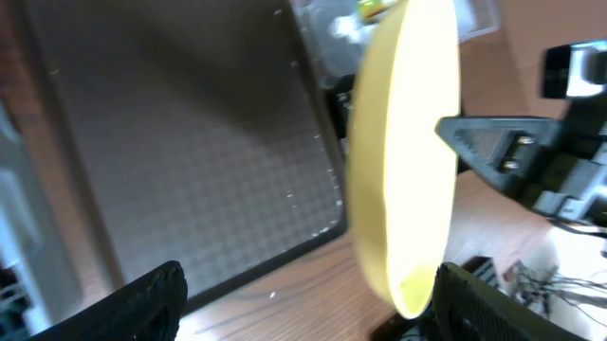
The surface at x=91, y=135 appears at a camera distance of 296 millimetres.
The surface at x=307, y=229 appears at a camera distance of 401 millimetres.
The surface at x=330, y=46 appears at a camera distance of 444 millimetres.
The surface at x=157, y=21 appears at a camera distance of 340 millimetres.
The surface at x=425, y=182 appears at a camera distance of 265 millimetres.
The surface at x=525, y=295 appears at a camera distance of 638 millimetres.
